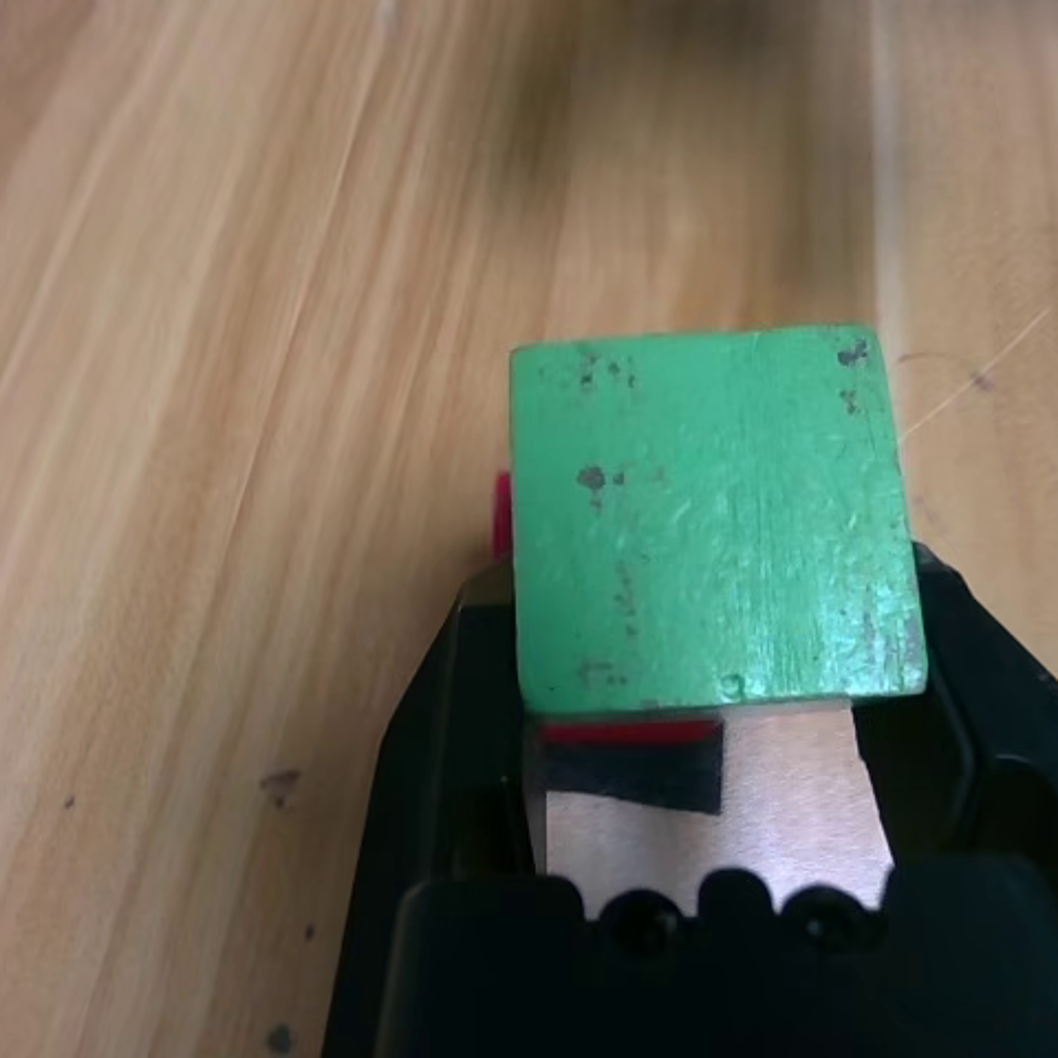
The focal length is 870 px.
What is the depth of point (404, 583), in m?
0.180
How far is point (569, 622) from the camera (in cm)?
8.5
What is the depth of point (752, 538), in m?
0.086
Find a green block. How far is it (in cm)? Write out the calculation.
Pixel: (715, 556)
Endpoints: (515, 533), (904, 509)
Size in the image = sqrt((904 - 515)^2 + (533 - 509)^2) = 390 px
Actual size ≈ 3.9 cm
Distance from the camera = focal length * actual size / size in the image = 870 * 3.9 / 390 = 8.7 cm
